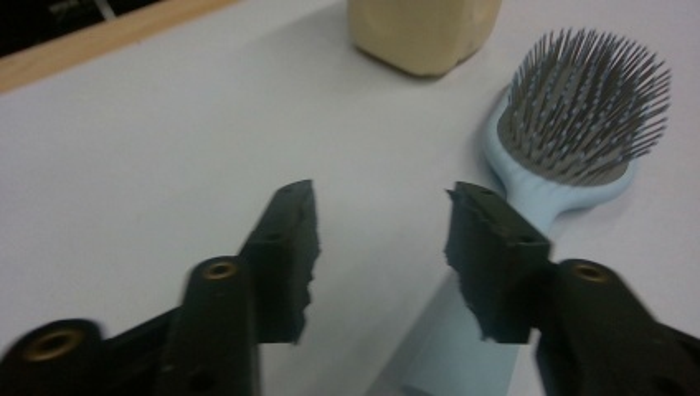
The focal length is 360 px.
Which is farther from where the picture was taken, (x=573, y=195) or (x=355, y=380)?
(x=573, y=195)

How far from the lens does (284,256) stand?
74 millimetres

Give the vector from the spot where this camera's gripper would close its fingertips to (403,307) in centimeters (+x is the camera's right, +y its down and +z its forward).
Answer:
(1.2, 3.8, 3.3)

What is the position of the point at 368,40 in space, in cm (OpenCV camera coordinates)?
(1.4, -10.3, 23.4)

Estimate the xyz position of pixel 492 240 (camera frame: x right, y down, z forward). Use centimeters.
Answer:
(3.1, 0.9, 7.7)

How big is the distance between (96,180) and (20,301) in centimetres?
6.5

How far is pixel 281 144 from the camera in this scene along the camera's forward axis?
201 millimetres

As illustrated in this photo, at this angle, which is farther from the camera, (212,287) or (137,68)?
(137,68)

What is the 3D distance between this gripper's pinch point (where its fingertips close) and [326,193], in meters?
0.07

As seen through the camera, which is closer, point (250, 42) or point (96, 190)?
point (96, 190)

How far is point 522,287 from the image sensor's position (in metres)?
0.07

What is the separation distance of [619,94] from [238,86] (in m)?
0.21

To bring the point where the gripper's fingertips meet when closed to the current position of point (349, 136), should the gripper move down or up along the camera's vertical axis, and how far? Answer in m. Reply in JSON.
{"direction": "up", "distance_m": 0.042}

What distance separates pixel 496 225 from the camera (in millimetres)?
78

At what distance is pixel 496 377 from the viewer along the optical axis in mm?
111

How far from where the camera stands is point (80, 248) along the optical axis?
0.535 feet

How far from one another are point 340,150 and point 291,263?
5.08 inches

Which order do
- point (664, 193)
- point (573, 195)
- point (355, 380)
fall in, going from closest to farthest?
point (355, 380), point (573, 195), point (664, 193)

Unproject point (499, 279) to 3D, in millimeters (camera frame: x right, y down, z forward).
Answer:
(31, 17, 74)

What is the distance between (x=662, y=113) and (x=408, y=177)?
0.531ft

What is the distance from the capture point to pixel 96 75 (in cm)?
24.4

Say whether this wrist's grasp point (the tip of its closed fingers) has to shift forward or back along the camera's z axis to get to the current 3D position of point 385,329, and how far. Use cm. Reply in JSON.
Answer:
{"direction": "forward", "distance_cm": 2.8}

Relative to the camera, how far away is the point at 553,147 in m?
0.16

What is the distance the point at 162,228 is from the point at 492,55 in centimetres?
23.6

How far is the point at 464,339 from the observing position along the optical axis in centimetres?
11.5

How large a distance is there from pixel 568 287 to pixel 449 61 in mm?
190

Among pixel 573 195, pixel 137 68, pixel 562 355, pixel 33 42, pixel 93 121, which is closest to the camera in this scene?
pixel 562 355
